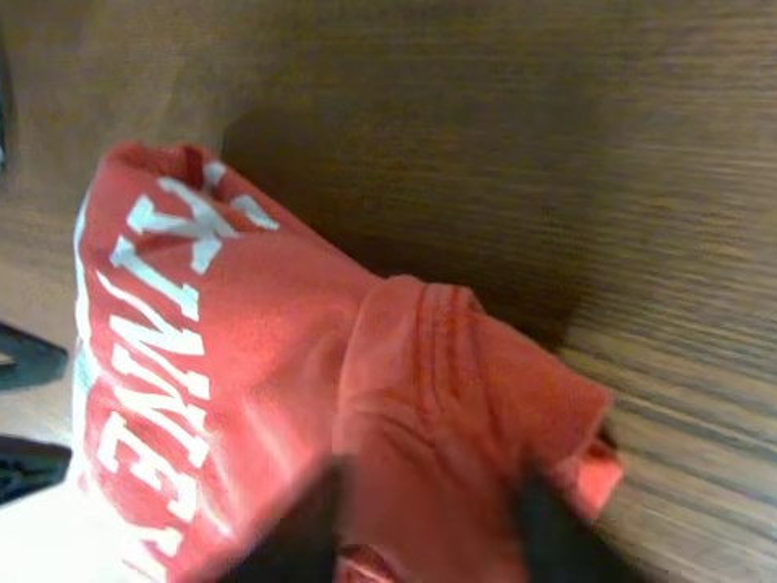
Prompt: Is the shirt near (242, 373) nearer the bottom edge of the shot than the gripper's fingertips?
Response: No.

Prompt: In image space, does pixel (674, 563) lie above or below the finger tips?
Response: Below.

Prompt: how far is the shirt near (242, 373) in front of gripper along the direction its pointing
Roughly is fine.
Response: Approximately 4 cm.

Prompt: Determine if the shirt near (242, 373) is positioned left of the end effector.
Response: yes

